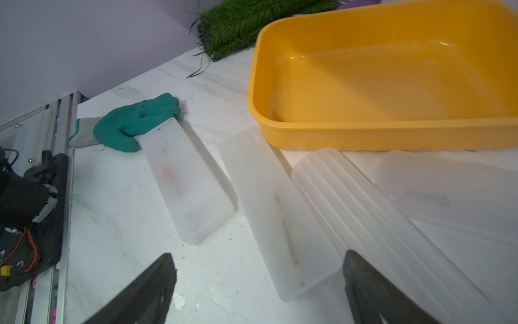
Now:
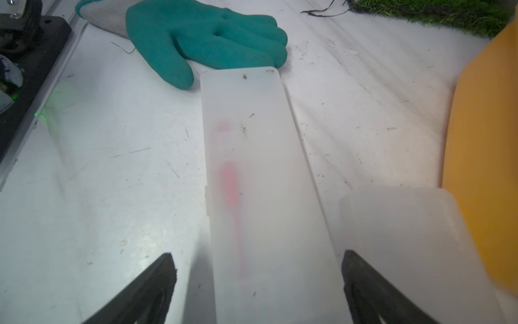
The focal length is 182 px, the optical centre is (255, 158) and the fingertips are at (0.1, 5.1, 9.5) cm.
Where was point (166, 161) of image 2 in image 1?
[139, 185]
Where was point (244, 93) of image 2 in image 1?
[164, 136]
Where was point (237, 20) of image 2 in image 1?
[149, 104]
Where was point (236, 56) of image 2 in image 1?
[154, 122]
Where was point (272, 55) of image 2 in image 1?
[171, 112]
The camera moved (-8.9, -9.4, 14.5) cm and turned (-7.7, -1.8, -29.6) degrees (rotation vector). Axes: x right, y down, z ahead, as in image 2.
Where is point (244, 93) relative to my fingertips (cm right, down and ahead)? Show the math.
Match in image 1: (164, 136)
Lens distortion: small
Without the rotation = (164, 136) rotated by (7.7, 1.8, 29.6) degrees = (197, 70)
Parallax in x = 197 - 244 = -47 px
Pixels from centre = 197 - 255 = -58 px
Depth = (focal length × move right - pixels from centre × move ahead) / parallax = (182 × (-8.9) - (-58) × 14.5) / (-47) = (-1619.8 - (-841)) / (-47) = -778.8 / (-47) = 16.6 cm
Right of the camera ≈ -1.0 cm
Down from the camera ≈ -5.6 cm
Offset = (right, down, depth) - fingertips = (-1.0, -5.6, 16.6) - (0.1, 5.1, 9.5) = (-1.1, -10.7, 7.1) cm
Between the fingers? no
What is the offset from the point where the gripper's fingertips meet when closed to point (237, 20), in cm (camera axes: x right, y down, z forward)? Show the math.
Match in image 1: (149, 104)
Lens distortion: small
Without the rotation = (149, 104) rotated by (7.7, 1.8, 29.6) degrees = (198, 31)
Parallax in x = 198 - 237 = -39 px
Pixels from centre = 198 - 255 = -57 px
Depth = (focal length × move right - pixels from centre × move ahead) / parallax = (182 × (-8.9) - (-57) × 14.5) / (-39) = (-1619.8 - (-826.5)) / (-39) = -793.3 / (-39) = 20.3 cm
Right of the camera ≈ -2.1 cm
Down from the camera ≈ -14.4 cm
Offset = (right, down, depth) - fingertips = (-2.1, -14.4, 20.3) - (0.1, 5.1, 9.5) = (-2.2, -19.5, 10.8) cm
Between the fingers? no
